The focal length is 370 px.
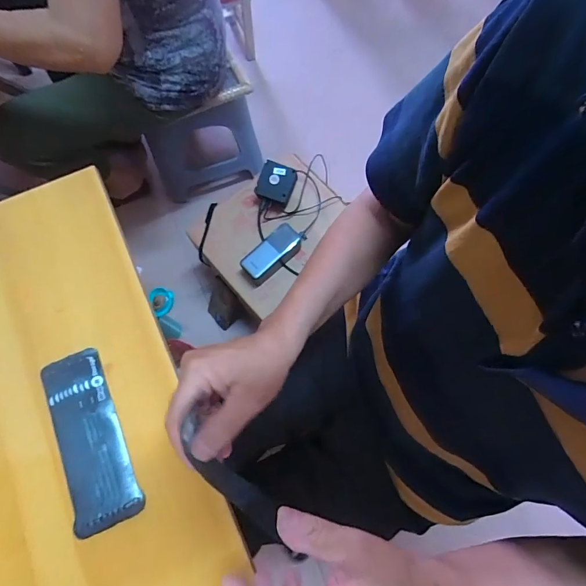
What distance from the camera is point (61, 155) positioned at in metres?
0.74

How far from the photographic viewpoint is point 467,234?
259mm

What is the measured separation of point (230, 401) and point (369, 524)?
0.34 m

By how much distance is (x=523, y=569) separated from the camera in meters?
0.29

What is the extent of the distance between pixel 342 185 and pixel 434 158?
2.08m

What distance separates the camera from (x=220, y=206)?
82.2 cm

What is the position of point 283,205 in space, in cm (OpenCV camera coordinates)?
(-2.1, -19.1, 79.4)

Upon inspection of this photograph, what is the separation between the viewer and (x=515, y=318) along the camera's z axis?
245mm

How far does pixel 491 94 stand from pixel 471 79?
21mm

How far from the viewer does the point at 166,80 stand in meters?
0.67

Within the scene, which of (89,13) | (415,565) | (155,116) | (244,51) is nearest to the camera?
(415,565)

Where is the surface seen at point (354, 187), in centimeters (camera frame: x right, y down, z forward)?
(38.7, -65.9, 229.3)

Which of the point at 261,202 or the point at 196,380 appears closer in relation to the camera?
the point at 196,380

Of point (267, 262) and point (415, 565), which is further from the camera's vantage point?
point (267, 262)

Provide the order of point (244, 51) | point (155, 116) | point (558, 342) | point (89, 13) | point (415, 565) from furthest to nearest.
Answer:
1. point (244, 51)
2. point (155, 116)
3. point (89, 13)
4. point (415, 565)
5. point (558, 342)

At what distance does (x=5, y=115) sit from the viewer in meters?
0.65

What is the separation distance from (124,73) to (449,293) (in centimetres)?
68.2

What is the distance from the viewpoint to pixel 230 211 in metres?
0.82

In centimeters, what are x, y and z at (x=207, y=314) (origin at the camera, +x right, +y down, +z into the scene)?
(-23.4, 6.0, 100.3)

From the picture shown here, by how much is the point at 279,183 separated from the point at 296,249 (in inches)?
5.79

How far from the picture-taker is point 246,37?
1287mm

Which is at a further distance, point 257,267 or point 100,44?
point 257,267

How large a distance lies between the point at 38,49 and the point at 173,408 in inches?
18.84
